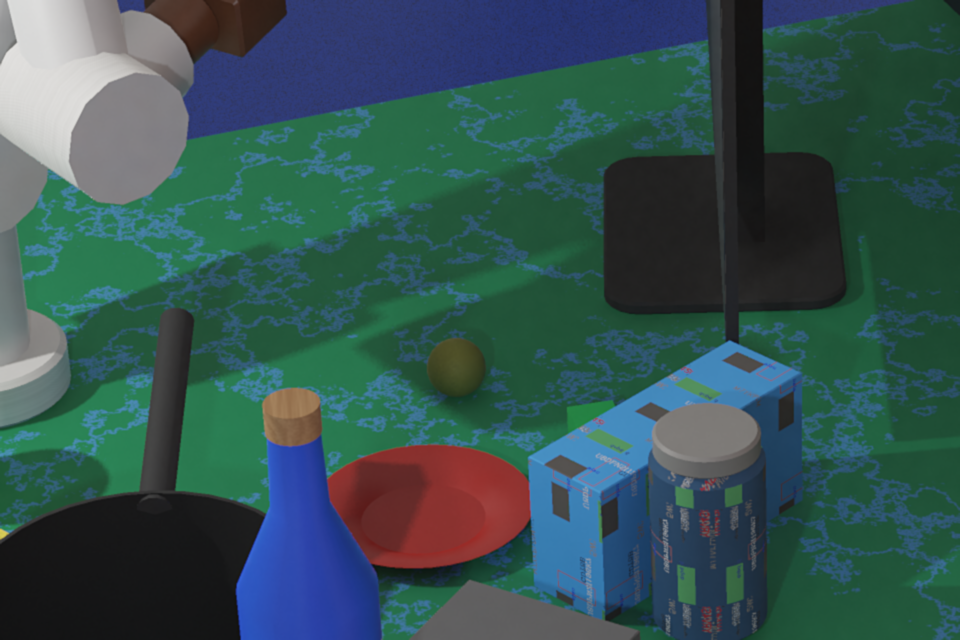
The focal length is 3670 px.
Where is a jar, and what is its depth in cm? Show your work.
Location: (708, 523)
Endpoints: (650, 522), (766, 520)
Size in the image = √((766 - 650)² + (522 - 520)²) = 116 px
Actual size ≈ 6.9 cm
Distance = focal length · actual size / size in the image = 3670 · 6.9 / 116 = 218.3 cm
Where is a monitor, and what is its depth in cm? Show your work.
Location: (682, 206)
Endpoints: (604, 173), (832, 171)
Size in the image = √((832 - 604)² + (173 - 171)²) = 228 px
Actual size ≈ 16.8 cm
Distance = focal length · actual size / size in the image = 3670 · 16.8 / 228 = 270.4 cm
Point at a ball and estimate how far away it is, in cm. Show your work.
Location: (456, 367)
Endpoints: (436, 388), (476, 347)
Size in the image = √((476 - 436)² + (388 - 347)²) = 57 px
Actual size ≈ 3.8 cm
Distance = focal length · actual size / size in the image = 3670 · 3.8 / 57 = 244.7 cm
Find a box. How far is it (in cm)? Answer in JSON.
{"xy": [613, 477], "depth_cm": 220.8}
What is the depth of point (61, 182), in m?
2.774
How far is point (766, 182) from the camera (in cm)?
269.9
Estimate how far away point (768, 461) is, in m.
2.308
